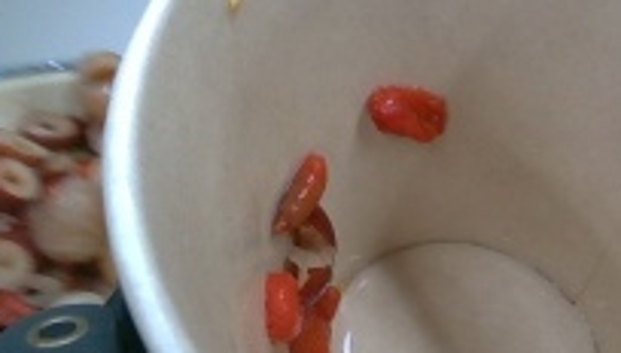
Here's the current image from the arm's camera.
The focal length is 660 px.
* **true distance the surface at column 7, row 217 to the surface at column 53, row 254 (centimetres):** 1.8
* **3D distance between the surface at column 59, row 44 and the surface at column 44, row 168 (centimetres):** 11.7
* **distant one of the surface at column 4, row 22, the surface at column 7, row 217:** surface at column 4, row 22
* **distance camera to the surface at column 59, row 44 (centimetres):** 31.1
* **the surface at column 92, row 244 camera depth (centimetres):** 18.9
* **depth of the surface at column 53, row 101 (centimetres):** 24.7
